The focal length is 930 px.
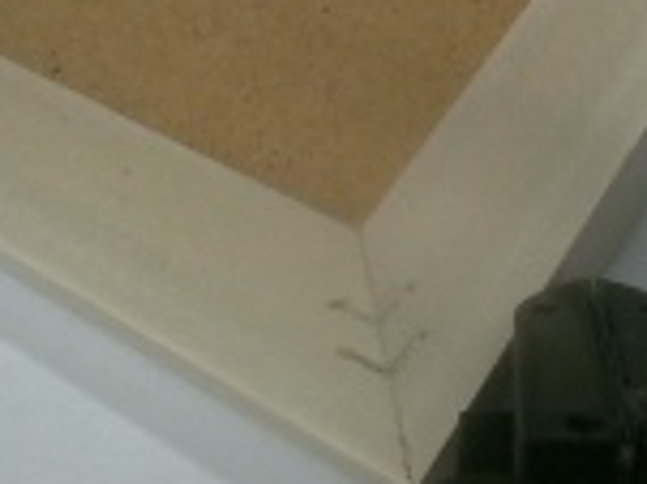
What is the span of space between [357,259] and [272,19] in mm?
65

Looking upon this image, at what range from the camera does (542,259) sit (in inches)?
4.80

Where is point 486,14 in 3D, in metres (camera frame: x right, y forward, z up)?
(0.030, 0.169, 0.041)

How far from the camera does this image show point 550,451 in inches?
2.89

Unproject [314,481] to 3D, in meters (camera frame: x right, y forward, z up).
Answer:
(-0.001, 0.121, -0.031)

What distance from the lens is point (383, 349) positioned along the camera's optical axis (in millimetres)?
122

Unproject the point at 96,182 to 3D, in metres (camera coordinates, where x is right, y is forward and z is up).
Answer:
(-0.037, 0.168, 0.010)

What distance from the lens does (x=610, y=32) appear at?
15.4cm

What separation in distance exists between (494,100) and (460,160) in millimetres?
15

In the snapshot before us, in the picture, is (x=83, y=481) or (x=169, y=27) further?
(x=169, y=27)

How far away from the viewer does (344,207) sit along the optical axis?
0.497 feet

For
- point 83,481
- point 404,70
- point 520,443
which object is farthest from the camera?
point 404,70

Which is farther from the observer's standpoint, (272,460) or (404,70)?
(404,70)

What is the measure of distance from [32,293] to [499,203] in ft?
0.260

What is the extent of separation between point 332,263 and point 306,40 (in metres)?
0.056

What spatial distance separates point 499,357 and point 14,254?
84 mm

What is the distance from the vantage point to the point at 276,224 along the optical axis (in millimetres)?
151

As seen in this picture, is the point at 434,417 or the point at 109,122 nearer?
the point at 434,417

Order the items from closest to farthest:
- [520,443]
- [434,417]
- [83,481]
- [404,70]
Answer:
[520,443] < [434,417] < [83,481] < [404,70]

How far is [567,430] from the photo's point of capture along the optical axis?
7.5 centimetres

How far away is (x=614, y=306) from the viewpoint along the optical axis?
0.095m

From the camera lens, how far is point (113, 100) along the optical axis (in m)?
0.184
